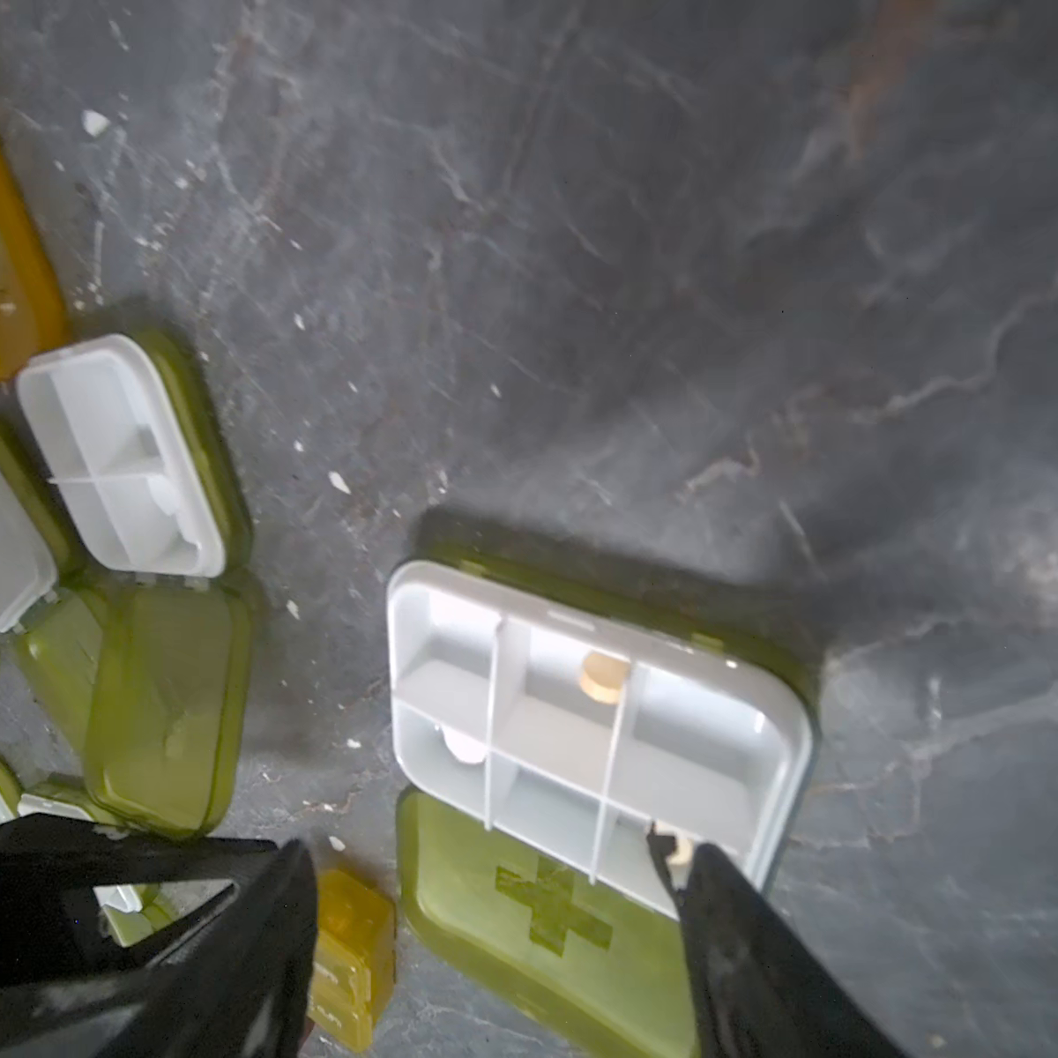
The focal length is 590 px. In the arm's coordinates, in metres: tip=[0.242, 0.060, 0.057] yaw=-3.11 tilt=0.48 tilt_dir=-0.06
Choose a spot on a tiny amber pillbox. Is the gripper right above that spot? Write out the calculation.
Tiny amber pillbox: pixel (353, 953)
Where the gripper would land: (597, 713)
Error right in the picture ≈ -0.083 m
Error up in the picture ≈ -0.132 m
Picture right, in the arm's axes = (cos(yaw), sin(yaw)) = (cos(-3.11), sin(-3.11)) = (-1.000, -0.032)
Picture up, in the arm's axes = (-sin(yaw), cos(yaw)) = (0.032, -1.000)
Move = error right · picture right + error up · picture up = -0.083 · (-1.000, -0.032) + (-0.132) · (0.032, -1.000) = (0.079, 0.135) m
Goal = tip + move = (0.242, 0.060) + (0.079, 0.135) = (0.321, 0.195) m
Length of the move = √(0.079² + 0.135²) = 0.156 m
Lined up (within 0.02 m)? 0.156 ≥ 0.02, so no
